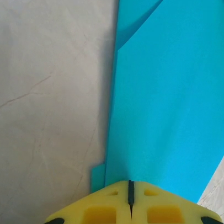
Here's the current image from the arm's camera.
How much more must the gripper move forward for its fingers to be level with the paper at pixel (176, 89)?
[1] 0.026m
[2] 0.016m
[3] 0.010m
1
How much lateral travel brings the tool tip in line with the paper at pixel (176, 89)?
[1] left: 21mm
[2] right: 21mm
2
